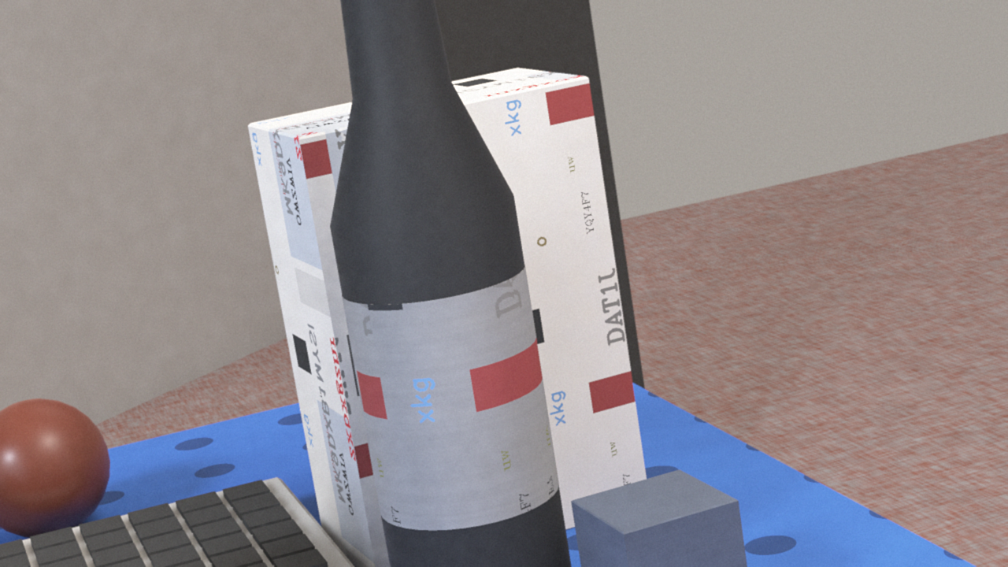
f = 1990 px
[request] For the log: distance between the point at (695, 398) and the ball at (49, 467) in cm? A rough figure will do. Don't use digits.
[reply] three hundred seven centimetres
[request] Give me the difference in range between the ball at (49, 467) and the point at (294, 142), the first being farther. Give it in cm. A rough figure will do. Don't use digits.
[reply] eleven centimetres
[request] Figure out the depth difference between the point at (616, 245) and the closer point at (519, 190)
Give it in cm. A rough figure will do. Don't use digits.
[reply] two hundred twenty-nine centimetres
[request] Could you estimate how far the point at (695, 398) is from the camera in cm? A rough figure will do. Don't use digits.
[reply] three hundred eighty-one centimetres
[request] How far from the camera would you say the point at (351, 124) is in cm? A rough figure will do. Don't use digits.
[reply] sixty-three centimetres
[request] Depth order question: does the point at (448, 420) come after the point at (712, 306) going away from the camera? (yes/no)
[reply] no
